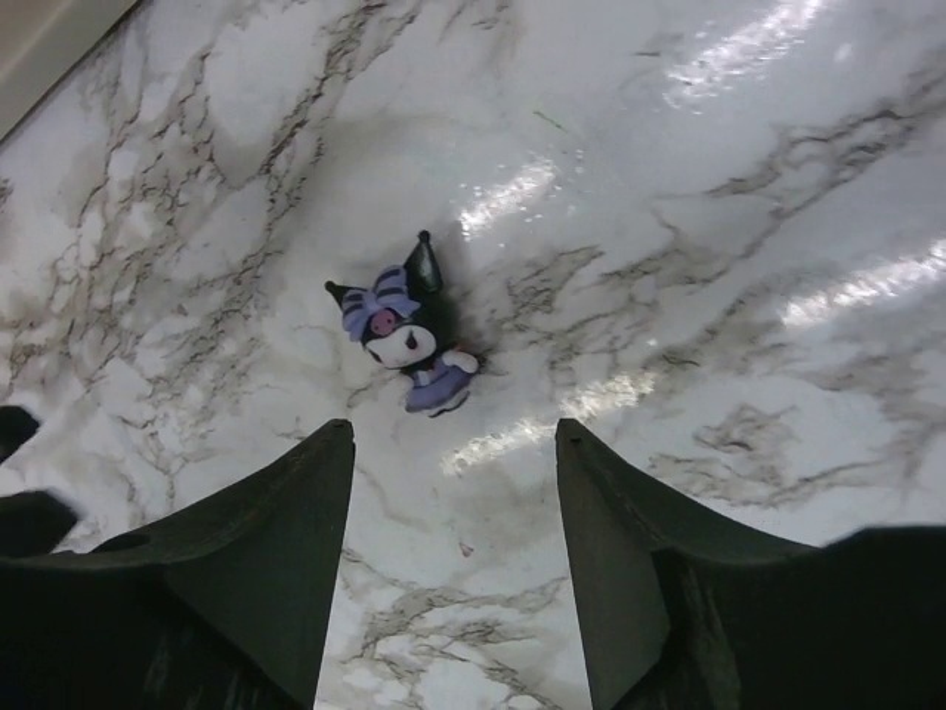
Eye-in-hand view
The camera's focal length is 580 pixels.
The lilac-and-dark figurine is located 3.0 inches from the end effector's fingertips.
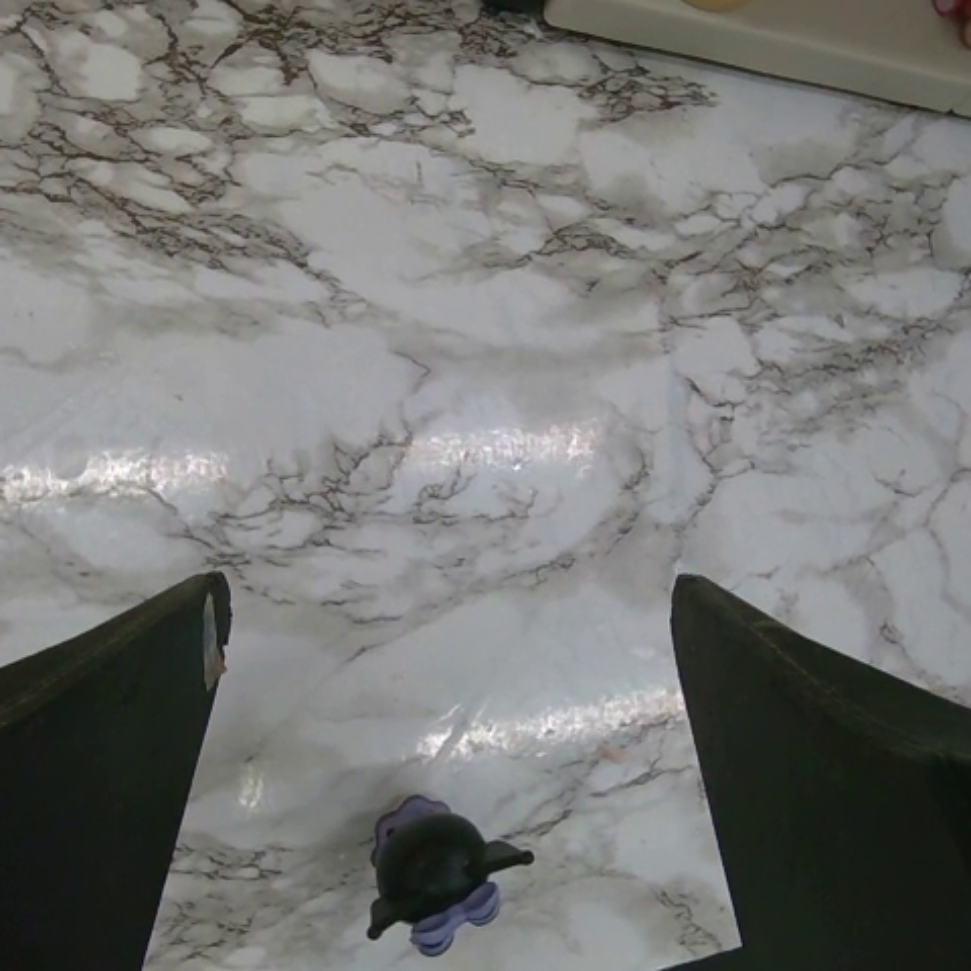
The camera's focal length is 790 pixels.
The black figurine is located 5.4 inches from the end effector's fingertips.
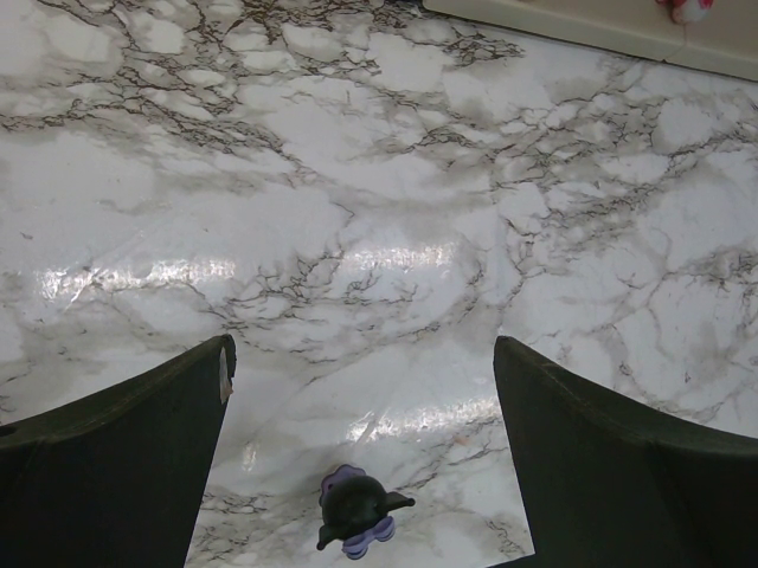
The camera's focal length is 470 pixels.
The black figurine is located 5.4 inches from the end effector's fingertips.
